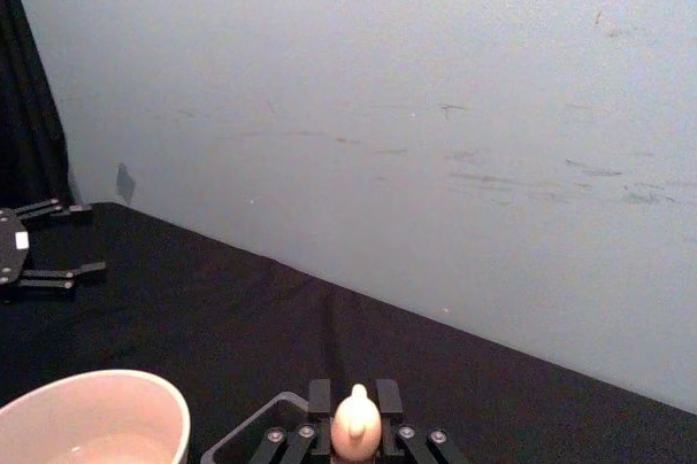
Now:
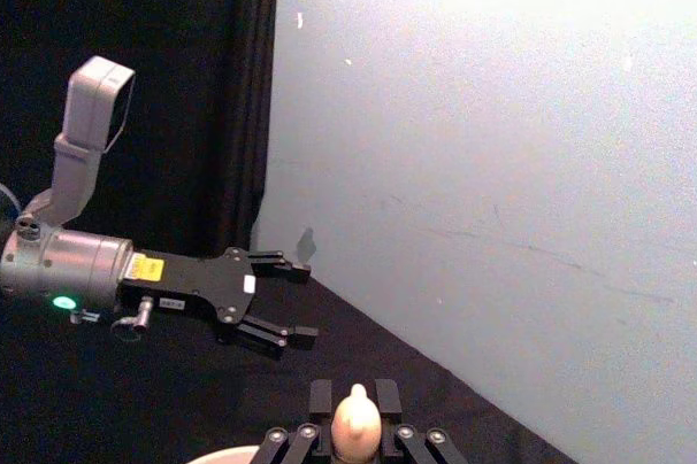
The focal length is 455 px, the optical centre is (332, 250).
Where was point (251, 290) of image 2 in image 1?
[25, 245]
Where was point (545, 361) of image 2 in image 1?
[340, 227]
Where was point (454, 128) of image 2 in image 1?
[213, 29]
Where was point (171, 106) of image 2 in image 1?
out of view
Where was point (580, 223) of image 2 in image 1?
[333, 100]
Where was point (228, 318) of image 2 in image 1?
[3, 279]
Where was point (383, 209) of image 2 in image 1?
[179, 127]
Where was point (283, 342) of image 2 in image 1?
[70, 284]
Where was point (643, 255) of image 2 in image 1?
[381, 118]
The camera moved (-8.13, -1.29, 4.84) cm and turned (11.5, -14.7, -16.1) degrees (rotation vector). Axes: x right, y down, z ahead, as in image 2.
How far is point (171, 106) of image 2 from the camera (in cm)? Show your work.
In image 1: out of view, so can't triangulate
Estimated depth ≈ 88.9 cm
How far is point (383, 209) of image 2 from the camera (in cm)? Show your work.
In image 1: (179, 127)
Lens distortion: small
Corrected for the turn = (179, 127) rotated by (-11.5, 14.7, 16.1) degrees = (327, 205)
Disparity in x = 327 - 383 = -56 px
Pixels from centre = 327 - 332 = -5 px
Depth = (focal length · move right - pixels from centre · move ahead) / disparity = (455 · (-8.13) - (-5) · 4.84) / (-56) = (-3699.15 - (-24.2)) / (-56) = -3674.95 / (-56) = 65.6 cm
